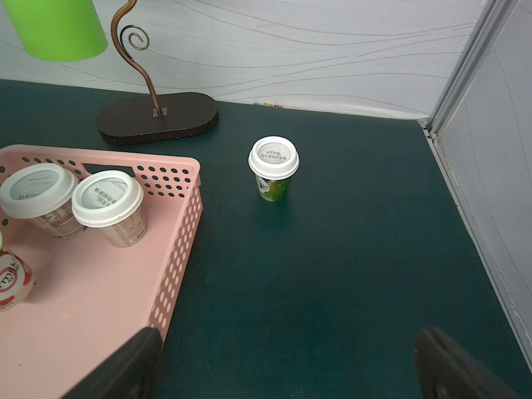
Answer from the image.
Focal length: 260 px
> Looking at the image, is the basket @ (95, 153) situated on the gripper's left or right? Format: JSON
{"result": "left"}
> Along the approach direction, how far must the gripper still advance to reach the basket @ (95, 153) in centimetres? Format: JSON
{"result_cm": 26.3}
